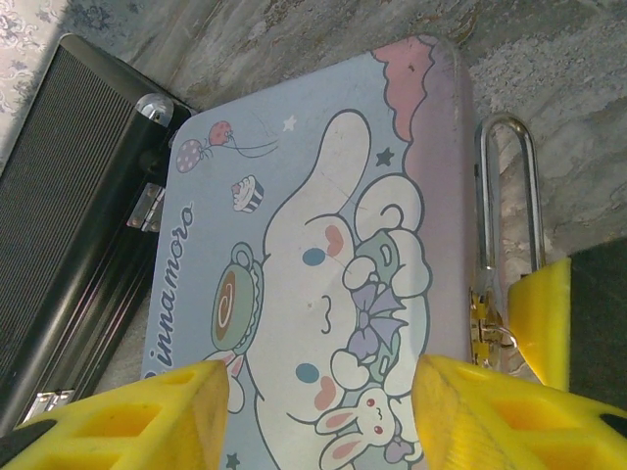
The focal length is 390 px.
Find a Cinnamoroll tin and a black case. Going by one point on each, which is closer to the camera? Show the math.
Cinnamoroll tin: at (294, 245), depth ≈ 13.0 cm
Black case: at (69, 196), depth ≈ 25.6 cm
Comparison: 13.0 < 25.6
Closer to the camera: Cinnamoroll tin
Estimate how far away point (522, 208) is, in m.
0.158
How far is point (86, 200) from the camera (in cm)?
24.0
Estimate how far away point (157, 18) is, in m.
0.376
